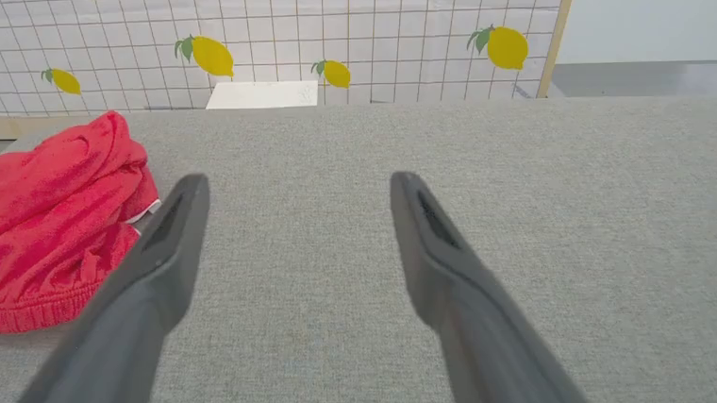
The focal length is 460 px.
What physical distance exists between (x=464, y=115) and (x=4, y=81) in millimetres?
986

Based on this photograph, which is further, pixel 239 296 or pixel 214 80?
pixel 214 80

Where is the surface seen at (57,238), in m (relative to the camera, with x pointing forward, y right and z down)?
(0.226, -0.160, 0.021)

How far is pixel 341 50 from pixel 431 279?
865 millimetres

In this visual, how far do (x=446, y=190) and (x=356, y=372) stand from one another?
15.2 centimetres

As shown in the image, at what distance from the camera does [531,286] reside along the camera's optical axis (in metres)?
0.279

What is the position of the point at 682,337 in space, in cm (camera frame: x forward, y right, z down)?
(26.0, 16.0, 6.7)

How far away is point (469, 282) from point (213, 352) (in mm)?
191

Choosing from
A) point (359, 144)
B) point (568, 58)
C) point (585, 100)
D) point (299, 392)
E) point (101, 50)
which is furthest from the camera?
point (568, 58)

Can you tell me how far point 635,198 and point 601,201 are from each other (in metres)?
0.025

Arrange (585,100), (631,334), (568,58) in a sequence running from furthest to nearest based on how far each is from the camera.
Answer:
(568,58)
(585,100)
(631,334)

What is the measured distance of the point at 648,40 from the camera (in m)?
1.127

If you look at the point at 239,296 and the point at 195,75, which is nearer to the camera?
the point at 239,296

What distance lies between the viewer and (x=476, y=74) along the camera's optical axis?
3.132 feet

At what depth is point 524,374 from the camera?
7.0cm

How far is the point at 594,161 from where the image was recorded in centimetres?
37.3

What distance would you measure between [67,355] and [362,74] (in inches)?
36.22

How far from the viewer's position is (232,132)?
0.397 m

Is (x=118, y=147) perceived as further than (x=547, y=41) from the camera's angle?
No

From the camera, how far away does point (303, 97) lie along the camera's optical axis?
0.887 meters

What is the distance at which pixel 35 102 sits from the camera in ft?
2.986

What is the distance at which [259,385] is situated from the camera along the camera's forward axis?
8.98 inches

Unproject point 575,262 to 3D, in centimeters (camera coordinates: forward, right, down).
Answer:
(29.3, 12.4, 3.4)
